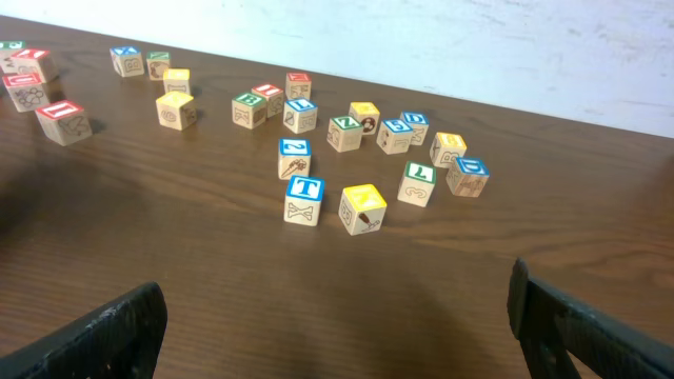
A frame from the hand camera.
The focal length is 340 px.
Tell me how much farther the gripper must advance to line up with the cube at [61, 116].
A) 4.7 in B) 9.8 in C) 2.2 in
B
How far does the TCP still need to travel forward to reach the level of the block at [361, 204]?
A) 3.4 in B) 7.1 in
B
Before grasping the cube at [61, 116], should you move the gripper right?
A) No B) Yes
A
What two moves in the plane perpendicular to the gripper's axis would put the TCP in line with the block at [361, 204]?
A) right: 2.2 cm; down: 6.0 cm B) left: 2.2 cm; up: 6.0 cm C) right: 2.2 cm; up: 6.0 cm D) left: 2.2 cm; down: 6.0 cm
A
